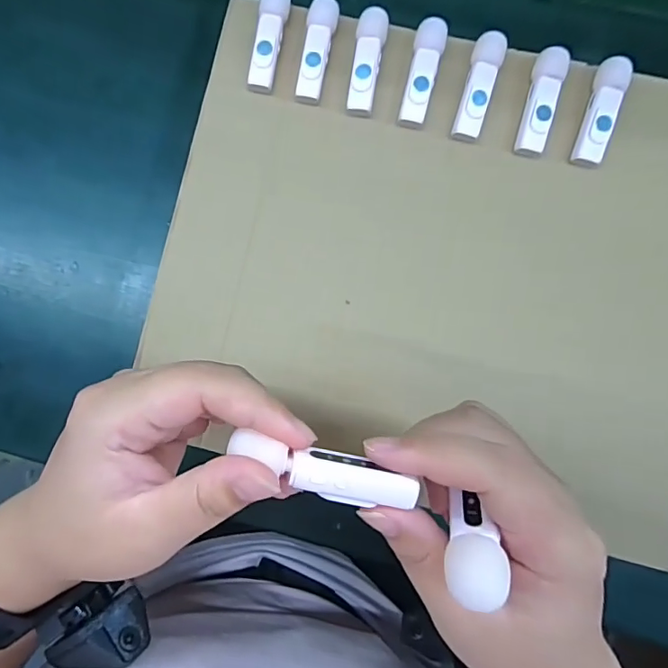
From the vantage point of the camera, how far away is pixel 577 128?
13.37 inches

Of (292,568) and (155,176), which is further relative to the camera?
(292,568)

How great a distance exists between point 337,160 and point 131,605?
28.5cm

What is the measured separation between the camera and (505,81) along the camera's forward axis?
13.58 inches

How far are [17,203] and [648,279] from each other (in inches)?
16.83

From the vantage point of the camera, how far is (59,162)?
1.148ft

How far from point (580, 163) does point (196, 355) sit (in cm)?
27.0

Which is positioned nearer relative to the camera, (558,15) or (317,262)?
(317,262)

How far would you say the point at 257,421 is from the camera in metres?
0.17

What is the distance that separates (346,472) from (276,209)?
203 millimetres

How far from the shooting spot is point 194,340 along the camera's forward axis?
1.054 feet

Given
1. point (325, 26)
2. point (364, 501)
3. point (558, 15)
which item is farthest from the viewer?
point (558, 15)

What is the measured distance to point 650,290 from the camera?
1.125ft

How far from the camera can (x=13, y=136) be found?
13.77 inches

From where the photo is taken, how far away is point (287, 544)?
16.41 inches

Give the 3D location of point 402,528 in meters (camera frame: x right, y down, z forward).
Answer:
(0.023, 0.070, 0.187)

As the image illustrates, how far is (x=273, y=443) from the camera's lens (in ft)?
0.59

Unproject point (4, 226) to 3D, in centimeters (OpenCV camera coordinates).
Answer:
(-24.2, -7.9, 34.3)

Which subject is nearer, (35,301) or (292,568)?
(35,301)

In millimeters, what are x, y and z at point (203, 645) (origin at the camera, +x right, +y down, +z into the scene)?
(-71, 167, 267)

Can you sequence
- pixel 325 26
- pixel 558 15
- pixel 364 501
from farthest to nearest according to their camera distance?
pixel 558 15, pixel 325 26, pixel 364 501

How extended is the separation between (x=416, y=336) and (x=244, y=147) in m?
0.17

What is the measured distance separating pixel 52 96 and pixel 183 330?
209 mm
